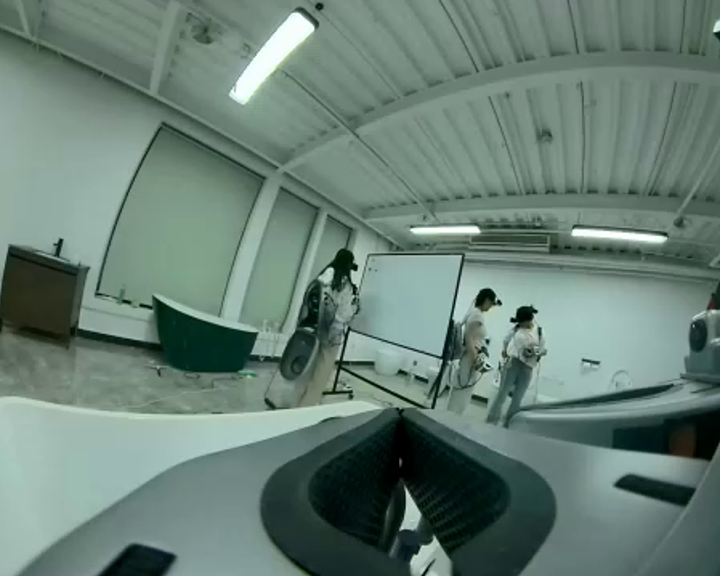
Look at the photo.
Does the spot at (563, 251) fall at a range of less than 2 m from the camera? Answer in JSON.
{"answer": false}
Depth reading at the whiteboard? I need it in m. Answer in JSON.
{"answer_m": 2.97}
Compute the depth of the spot at (220, 185) in camera coordinates. I need it in m. Answer in JSON.
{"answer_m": 3.87}
